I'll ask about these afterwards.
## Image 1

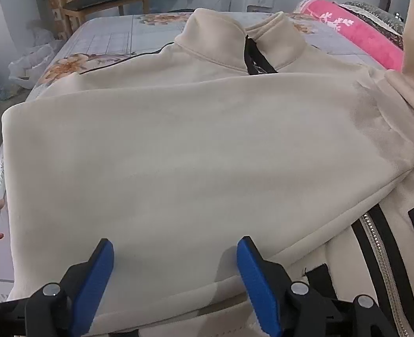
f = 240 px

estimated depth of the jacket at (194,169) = 5.9 inches.
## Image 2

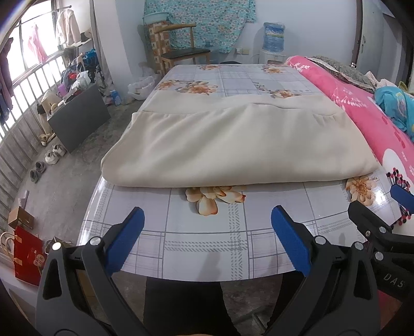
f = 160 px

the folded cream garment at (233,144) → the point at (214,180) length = 2.2 inches.
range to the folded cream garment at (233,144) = 8.6 inches.
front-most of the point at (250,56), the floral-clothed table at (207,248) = The floral-clothed table at (207,248).
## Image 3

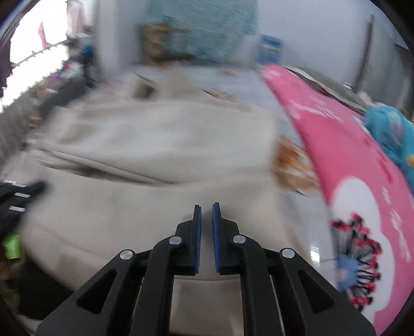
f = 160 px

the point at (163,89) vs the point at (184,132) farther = The point at (163,89).
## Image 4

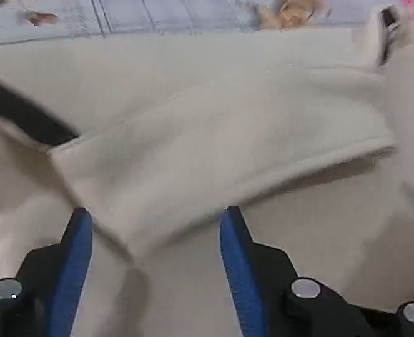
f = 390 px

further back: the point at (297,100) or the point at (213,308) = The point at (297,100).
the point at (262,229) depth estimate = 7.2 inches.
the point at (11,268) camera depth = 4.8 inches.
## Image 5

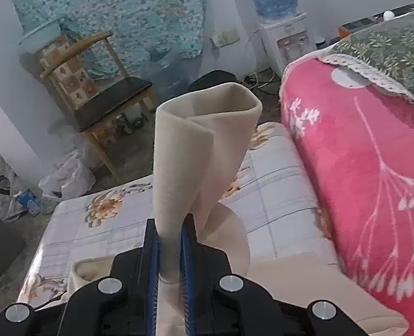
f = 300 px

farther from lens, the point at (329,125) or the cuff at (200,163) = The point at (329,125).
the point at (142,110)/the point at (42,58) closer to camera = The point at (42,58).
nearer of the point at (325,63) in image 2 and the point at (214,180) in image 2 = The point at (214,180) in image 2.
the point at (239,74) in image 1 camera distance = 9.6 inches.
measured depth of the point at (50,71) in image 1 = 10.2 inches.
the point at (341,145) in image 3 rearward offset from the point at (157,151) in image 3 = 1.4 inches.
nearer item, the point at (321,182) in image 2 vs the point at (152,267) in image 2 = The point at (152,267) in image 2.
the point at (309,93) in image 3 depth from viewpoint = 15.9 inches.
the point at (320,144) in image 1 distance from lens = 6.9 inches.
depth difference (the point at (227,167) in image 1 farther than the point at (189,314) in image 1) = 2.1 inches.
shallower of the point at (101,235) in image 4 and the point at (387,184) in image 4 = The point at (101,235) in image 4.
